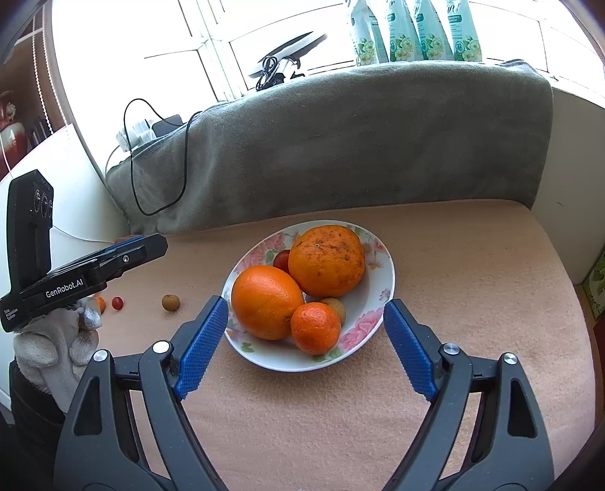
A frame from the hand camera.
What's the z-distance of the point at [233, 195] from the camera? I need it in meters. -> ~0.31 m.
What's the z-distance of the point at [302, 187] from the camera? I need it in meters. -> ~0.30 m.
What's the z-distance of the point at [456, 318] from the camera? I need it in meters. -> ~0.17 m.
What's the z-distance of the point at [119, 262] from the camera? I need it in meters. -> ~0.12 m.
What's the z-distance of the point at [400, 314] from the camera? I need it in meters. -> ~0.09 m.
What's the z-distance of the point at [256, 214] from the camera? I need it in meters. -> ~0.34 m.
